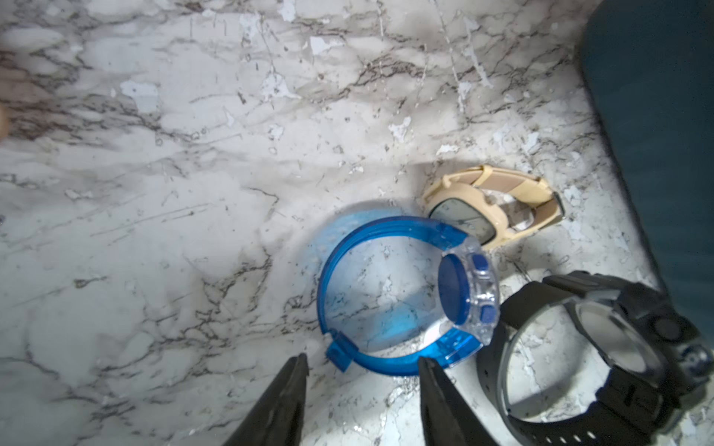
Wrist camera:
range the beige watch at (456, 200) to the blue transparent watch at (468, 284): 3 cm
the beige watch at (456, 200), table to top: 3 cm
